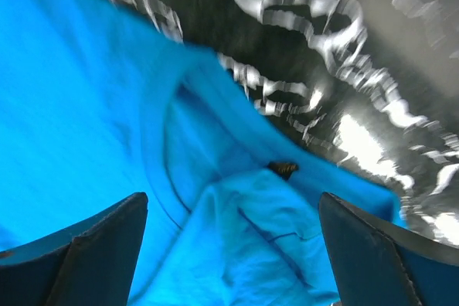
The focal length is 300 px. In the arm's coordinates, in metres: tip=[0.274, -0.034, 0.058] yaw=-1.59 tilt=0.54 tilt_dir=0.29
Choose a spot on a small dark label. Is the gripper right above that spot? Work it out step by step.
Small dark label: pixel (283, 169)
Where the gripper would land: (248, 161)
Gap right in the picture ≈ 0.023 m
Gap up in the picture ≈ -0.005 m
Picture right, in the arm's axes = (cos(yaw), sin(yaw)) = (cos(-1.59), sin(-1.59)) = (-0.019, -1.000)
Picture up, in the arm's axes = (-sin(yaw), cos(yaw)) = (1.000, -0.019)
Move = gap right * picture right + gap up * picture up = 0.023 * (-0.019, -1.000) + (-0.005) * (1.000, -0.019) = (-0.005, -0.023) m
Target = tip + move = (0.274, -0.034) + (-0.005, -0.023) = (0.269, -0.057) m
Distance to move = sqrt((-0.005)^2 + (-0.023)^2) = 0.024 m
Lined up (within 0.02 m)? 0.024 >= 0.02, so no
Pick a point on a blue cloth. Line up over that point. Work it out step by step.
Blue cloth: pixel (104, 111)
Where the gripper would land: (248, 161)
Gap right in the picture ≈ -0.097 m
Gap up in the picture ≈ 0.032 m
Picture right, in the arm's axes = (cos(yaw), sin(yaw)) = (cos(-1.59), sin(-1.59)) = (-0.019, -1.000)
Picture up, in the arm's axes = (-sin(yaw), cos(yaw)) = (1.000, -0.019)
Move = gap right * picture right + gap up * picture up = -0.097 * (-0.019, -1.000) + 0.032 * (1.000, -0.019) = (0.034, 0.096) m
Target = tip + move = (0.274, -0.034) + (0.034, 0.096) = (0.308, 0.062) m
Distance to move = sqrt(0.034^2 + 0.096^2) = 0.102 m
Lined up already (within 0.02 m)? 0.102 >= 0.02, so no
